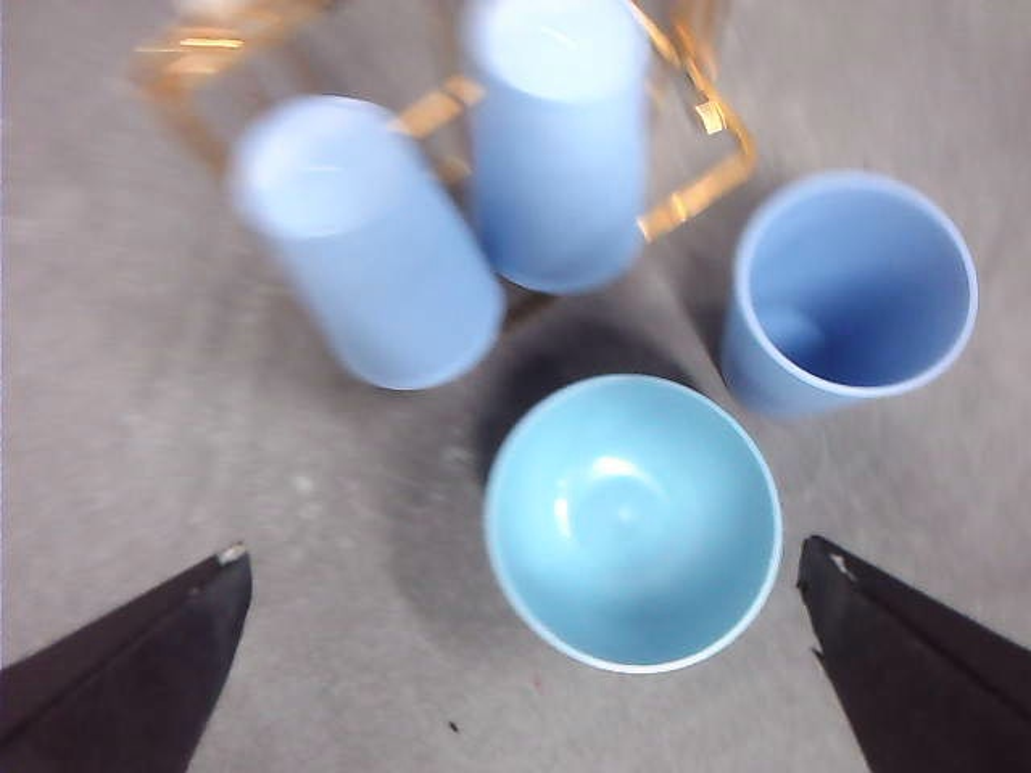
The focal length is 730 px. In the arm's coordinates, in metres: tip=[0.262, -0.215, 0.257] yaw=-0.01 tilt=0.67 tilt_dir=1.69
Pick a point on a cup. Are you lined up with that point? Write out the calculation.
Cup: pixel (389, 269)
Going straight down, the gripper lands at: (580, 597)
Offset right in the picture: about -0.062 m
Offset up in the picture: about 0.112 m
Picture right, in the arm's axes = (cos(yaw), sin(yaw)) = (cos(-0.01), sin(-0.01)) = (1.000, -0.010)
Picture up, in the arm's axes = (-sin(yaw), cos(yaw)) = (0.010, 1.000)
Move = offset right * picture right + offset up * picture up = -0.062 * (1.000, -0.010) + 0.112 * (0.010, 1.000) = (-0.061, 0.113) m
Target = tip + move = (0.262, -0.215) + (-0.061, 0.113) = (0.201, -0.102) m
Distance to move = sqrt((-0.061)^2 + 0.113^2) = 0.128 m
Lined up (within 0.02 m)? 0.128 >= 0.02, so no
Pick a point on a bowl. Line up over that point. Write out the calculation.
Bowl: pixel (632, 516)
Going straight down, the gripper lands at: (580, 597)
Offset right in the picture: about 0.026 m
Offset up in the picture: about 0.037 m
Picture right, in the arm's axes = (cos(yaw), sin(yaw)) = (cos(-0.01), sin(-0.01)) = (1.000, -0.010)
Picture up, in the arm's axes = (-sin(yaw), cos(yaw)) = (0.010, 1.000)
Move = offset right * picture right + offset up * picture up = 0.026 * (1.000, -0.010) + 0.037 * (0.010, 1.000) = (0.026, 0.037) m
Target = tip + move = (0.262, -0.215) + (0.026, 0.037) = (0.288, -0.178) m
Distance to move = sqrt(0.026^2 + 0.037^2) = 0.045 m
Already lined up (within 0.02 m)? 0.045 >= 0.02, so no
